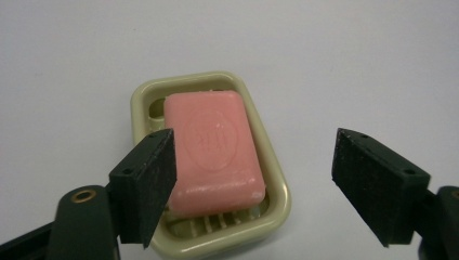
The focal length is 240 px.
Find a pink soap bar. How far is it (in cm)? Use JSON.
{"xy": [220, 183], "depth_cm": 12.5}
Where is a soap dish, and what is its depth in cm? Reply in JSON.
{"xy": [195, 237], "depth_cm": 12.4}
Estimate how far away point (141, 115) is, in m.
0.157
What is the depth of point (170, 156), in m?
0.091
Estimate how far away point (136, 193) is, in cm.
6.6
